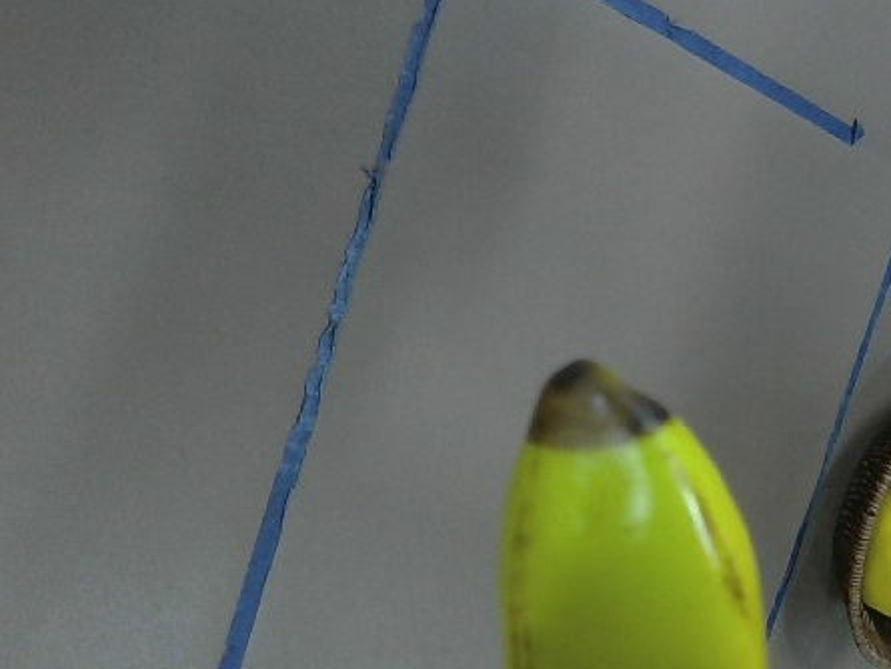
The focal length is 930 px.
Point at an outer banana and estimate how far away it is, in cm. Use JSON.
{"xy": [637, 653], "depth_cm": 12.2}
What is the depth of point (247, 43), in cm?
32.1
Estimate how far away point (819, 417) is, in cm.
62.2
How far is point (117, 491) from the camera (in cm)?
33.0
